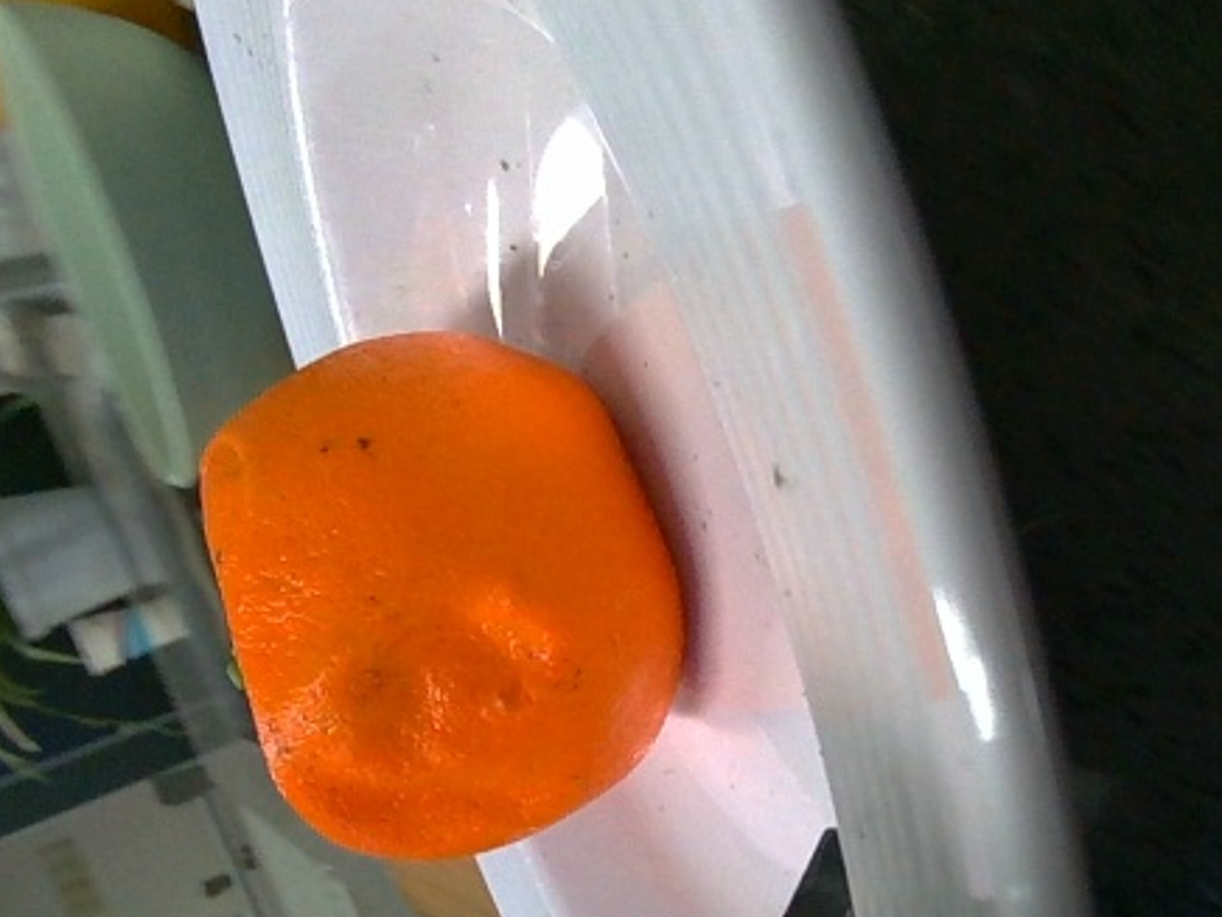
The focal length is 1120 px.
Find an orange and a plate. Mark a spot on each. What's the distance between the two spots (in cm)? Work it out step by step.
Orange: pixel (447, 565), depth ≈ 13.3 cm
Plate: pixel (702, 194), depth ≈ 6.2 cm
Offset across the image ≈ 3.9 cm
Depth offset = 13.3 − 6.2 = 7.1 cm
Total distance = √(offset across the image² + depth offset²) = √(3.9² + 7.1²) = 8.1 cm
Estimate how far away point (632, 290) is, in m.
0.141
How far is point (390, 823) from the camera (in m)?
0.136
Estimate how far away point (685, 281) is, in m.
0.067
